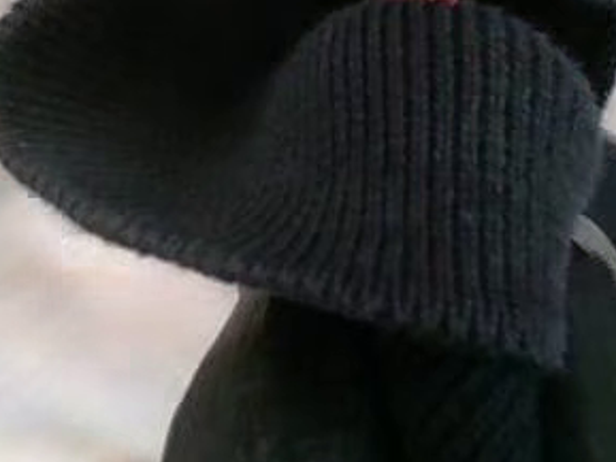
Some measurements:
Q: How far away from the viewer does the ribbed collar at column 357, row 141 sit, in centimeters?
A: 6.2 centimeters
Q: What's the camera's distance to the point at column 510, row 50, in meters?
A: 0.061 meters
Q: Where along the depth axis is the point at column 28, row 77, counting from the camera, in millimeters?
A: 66 millimeters
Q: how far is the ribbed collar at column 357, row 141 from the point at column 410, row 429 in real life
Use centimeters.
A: 2.0 centimeters
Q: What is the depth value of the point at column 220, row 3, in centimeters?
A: 7.3 centimeters
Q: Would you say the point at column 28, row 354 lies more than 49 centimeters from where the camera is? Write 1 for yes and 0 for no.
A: 1
